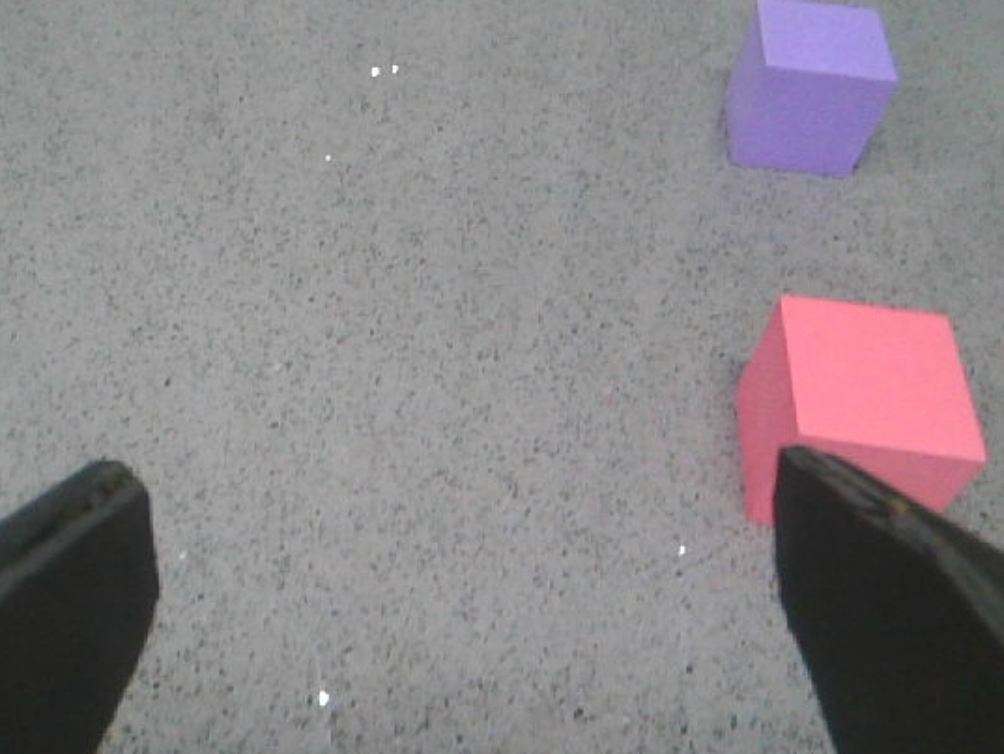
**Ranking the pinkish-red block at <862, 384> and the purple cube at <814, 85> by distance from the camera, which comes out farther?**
the purple cube

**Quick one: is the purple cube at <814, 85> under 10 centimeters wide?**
yes

